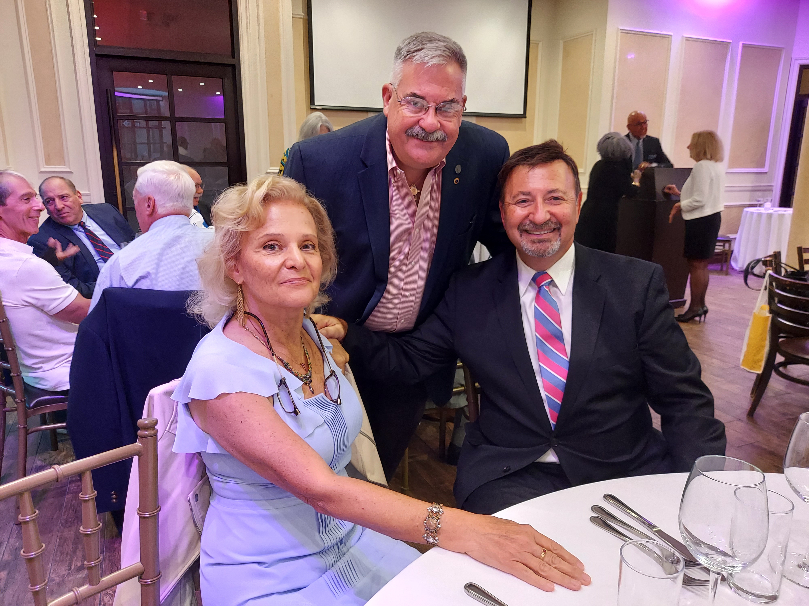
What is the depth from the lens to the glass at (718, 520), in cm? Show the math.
Opposite edges: (712, 455), (712, 604)
True size across the line of sight ≈ 17.3 cm
Apparent size = 604 - 455 = 149 px
Focal length ≈ 580 px
Distance = focal length · true size / apparent size = 580 · 17.3 / 149 = 67.3 cm
